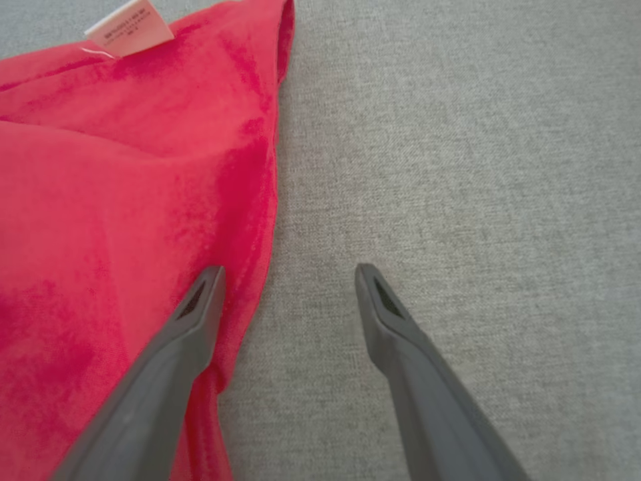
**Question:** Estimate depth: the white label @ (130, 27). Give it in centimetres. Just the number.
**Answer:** 12.5

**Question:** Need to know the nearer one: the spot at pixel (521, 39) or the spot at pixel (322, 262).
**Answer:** spot at pixel (322, 262)

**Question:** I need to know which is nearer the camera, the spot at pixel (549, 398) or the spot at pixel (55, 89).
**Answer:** spot at pixel (549, 398)

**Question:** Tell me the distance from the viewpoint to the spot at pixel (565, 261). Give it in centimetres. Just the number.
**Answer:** 11.3

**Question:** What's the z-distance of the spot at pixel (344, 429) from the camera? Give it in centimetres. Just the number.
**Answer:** 10.0

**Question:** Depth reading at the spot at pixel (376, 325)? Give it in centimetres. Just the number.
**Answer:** 8.6

